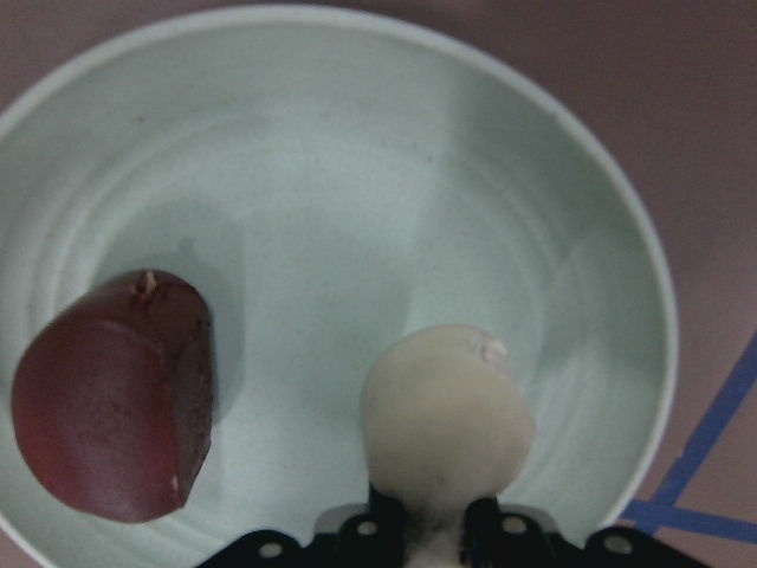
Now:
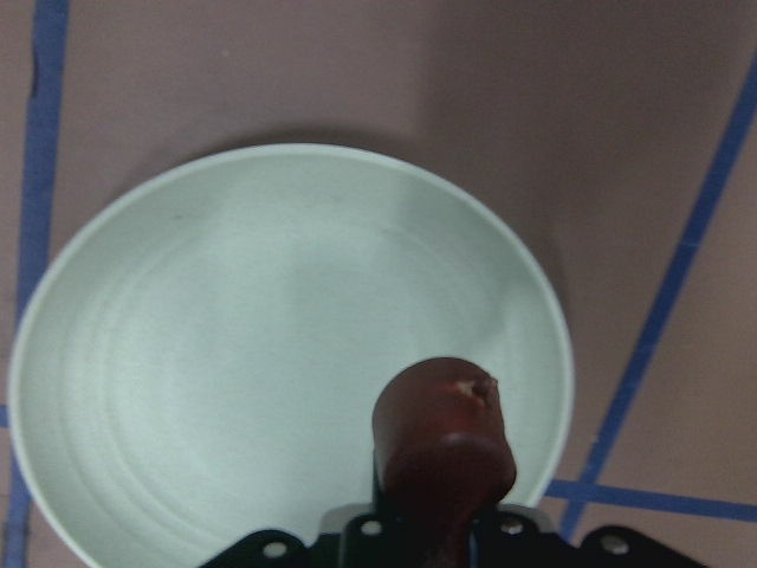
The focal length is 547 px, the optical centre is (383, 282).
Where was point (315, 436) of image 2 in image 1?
[322, 423]
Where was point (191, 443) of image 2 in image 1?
hidden
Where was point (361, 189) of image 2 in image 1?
[398, 92]
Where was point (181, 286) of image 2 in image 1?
[150, 219]
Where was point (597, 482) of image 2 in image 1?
[676, 504]
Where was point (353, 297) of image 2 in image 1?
[379, 248]
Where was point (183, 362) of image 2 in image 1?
hidden
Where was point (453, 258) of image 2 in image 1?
[523, 202]
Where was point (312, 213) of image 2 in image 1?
[329, 126]
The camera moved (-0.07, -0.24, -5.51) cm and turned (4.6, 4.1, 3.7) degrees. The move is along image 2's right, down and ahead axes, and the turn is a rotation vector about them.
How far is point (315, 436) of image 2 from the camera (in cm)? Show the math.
Same point in image 1: (322, 423)
Lens distortion: small
With the camera's turn undone = (322, 423) rotated by (-4.6, -4.1, -3.7) degrees = (291, 478)
Shift in y = 478 − 436 = 42 px
Pixels from centre = 478 − 282 = 196 px
Depth = (focal length × move down − pixels from centre × move ahead) / shift = (547 × (-0.24) − 196 × (-5.51)) / 42 = (-131.28 − (-1079.96)) / 42 = 948.68 / 42 = 22.6 cm
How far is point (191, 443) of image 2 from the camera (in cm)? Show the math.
Same point in image 1: hidden, so can't triangulate
Estimated depth ≈ 21.9 cm
